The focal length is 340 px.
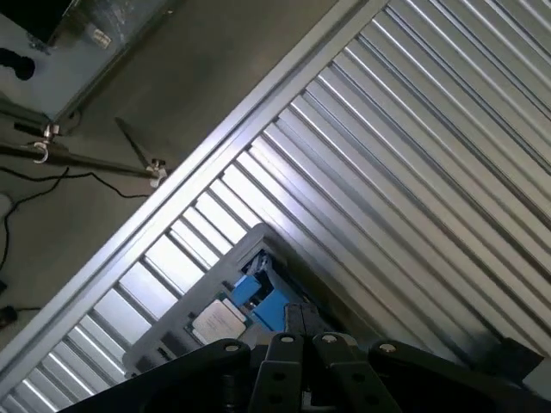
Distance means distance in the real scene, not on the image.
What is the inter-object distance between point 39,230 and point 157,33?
0.819 meters

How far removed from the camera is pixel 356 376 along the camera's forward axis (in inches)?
3.31

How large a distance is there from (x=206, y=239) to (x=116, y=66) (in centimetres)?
111.8

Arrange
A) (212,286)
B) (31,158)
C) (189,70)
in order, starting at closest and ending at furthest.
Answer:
1. (212,286)
2. (31,158)
3. (189,70)

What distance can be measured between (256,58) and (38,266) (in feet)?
3.490

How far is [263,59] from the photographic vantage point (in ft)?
3.852

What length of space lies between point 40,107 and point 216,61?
58.4 centimetres

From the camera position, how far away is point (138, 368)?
1.057ft

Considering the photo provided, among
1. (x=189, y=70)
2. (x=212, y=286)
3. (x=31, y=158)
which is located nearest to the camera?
(x=212, y=286)

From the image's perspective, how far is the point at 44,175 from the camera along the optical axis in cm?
119.7

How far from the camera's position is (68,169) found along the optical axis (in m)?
1.193

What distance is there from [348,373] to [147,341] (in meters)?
0.311

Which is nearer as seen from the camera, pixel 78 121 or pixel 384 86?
pixel 384 86

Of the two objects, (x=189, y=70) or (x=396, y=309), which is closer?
(x=396, y=309)

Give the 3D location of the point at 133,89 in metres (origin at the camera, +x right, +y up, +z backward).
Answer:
(-0.502, 0.429, -1.190)

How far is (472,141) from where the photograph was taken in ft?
1.123

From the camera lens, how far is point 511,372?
0.302 m

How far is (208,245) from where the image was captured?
13.73 inches

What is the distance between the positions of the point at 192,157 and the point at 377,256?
215 mm

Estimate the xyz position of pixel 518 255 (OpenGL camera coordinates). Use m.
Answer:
(0.249, -0.047, -0.343)

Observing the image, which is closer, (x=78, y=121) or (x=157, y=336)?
(x=157, y=336)

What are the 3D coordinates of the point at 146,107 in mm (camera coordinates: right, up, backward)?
(-452, 361, -1187)

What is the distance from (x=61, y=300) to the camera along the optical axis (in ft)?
1.141
